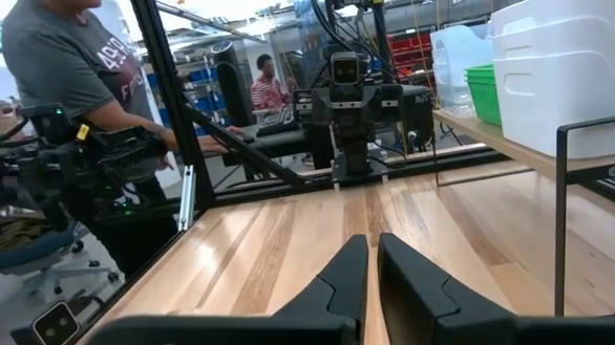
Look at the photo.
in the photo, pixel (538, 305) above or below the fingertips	below
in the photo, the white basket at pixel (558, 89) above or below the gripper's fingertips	above
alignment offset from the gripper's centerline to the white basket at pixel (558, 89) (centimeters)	right 15 / up 4
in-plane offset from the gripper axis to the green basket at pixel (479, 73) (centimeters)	right 17 / up 4
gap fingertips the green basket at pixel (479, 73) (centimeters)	40
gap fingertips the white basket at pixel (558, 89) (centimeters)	23
